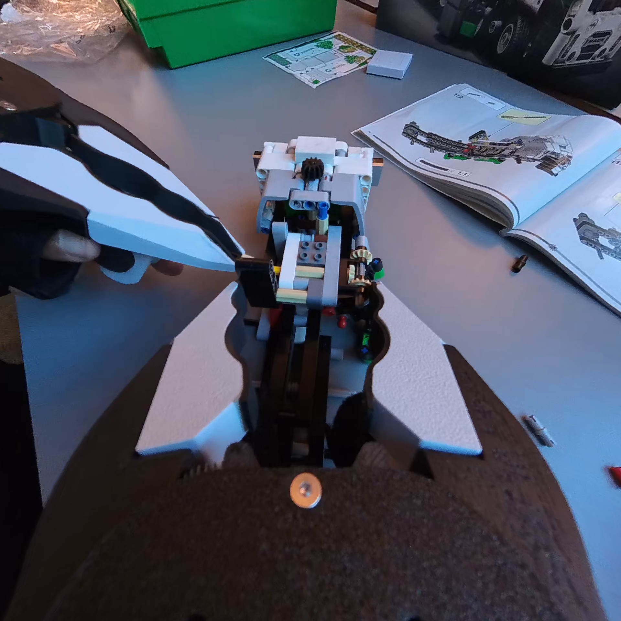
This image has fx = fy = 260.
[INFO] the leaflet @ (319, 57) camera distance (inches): 14.7
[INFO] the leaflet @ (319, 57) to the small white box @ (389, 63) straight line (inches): 4.1
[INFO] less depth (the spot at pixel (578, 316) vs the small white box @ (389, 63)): spot at pixel (578, 316)
